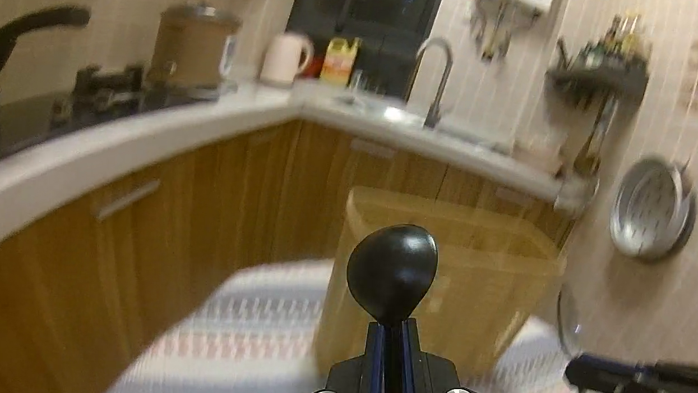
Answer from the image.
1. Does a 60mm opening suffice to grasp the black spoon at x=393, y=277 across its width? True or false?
true
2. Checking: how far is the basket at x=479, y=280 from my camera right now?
Its depth is about 24.3cm.
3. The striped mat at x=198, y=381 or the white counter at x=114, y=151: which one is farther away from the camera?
It's the white counter.
